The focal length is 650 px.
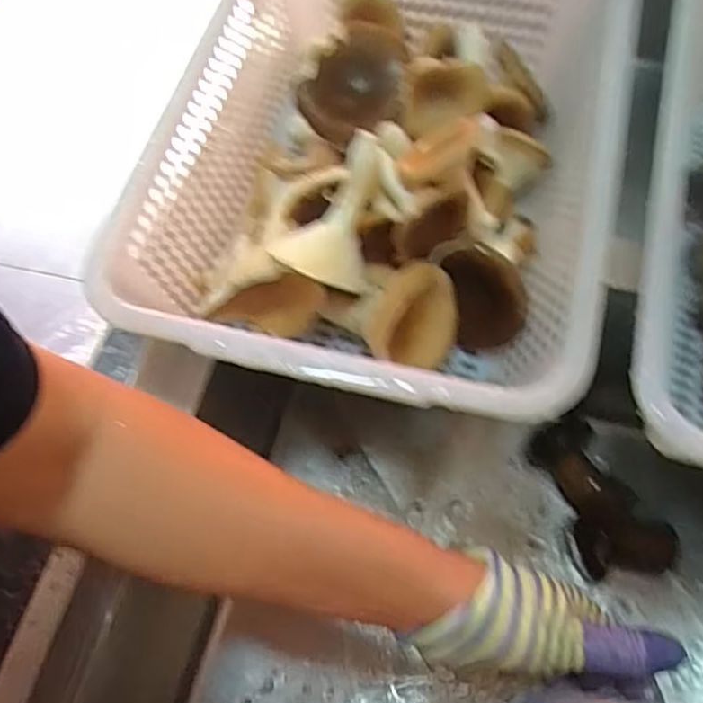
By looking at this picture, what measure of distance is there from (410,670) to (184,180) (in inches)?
19.69

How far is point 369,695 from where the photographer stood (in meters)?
0.62

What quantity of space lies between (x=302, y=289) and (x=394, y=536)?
0.18m

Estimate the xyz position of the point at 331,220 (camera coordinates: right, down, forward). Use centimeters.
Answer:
(-1.4, -9.1, 45.0)

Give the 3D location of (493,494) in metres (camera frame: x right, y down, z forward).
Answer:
(0.151, 0.153, 0.687)

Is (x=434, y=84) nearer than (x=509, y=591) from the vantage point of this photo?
No

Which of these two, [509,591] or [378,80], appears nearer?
[509,591]

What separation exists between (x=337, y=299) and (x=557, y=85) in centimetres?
28.5

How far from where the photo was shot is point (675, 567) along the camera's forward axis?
634 mm

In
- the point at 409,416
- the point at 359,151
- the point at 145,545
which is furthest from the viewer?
the point at 409,416

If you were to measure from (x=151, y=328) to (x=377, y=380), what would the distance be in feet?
0.45

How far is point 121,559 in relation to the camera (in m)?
0.32

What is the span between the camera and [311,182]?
46.2 cm

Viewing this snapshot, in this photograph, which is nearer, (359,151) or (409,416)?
(359,151)

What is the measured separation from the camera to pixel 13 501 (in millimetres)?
294

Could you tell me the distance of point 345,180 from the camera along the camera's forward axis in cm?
44.8

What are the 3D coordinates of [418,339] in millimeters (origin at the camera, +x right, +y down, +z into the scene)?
(48, -9, 463)

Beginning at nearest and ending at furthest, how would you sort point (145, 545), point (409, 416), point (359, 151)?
1. point (145, 545)
2. point (359, 151)
3. point (409, 416)

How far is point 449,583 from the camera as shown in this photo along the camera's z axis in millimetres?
329

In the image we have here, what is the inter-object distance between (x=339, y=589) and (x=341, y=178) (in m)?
0.27

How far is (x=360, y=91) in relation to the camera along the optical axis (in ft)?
1.60

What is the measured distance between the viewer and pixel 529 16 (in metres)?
0.54

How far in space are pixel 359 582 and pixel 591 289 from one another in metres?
0.20
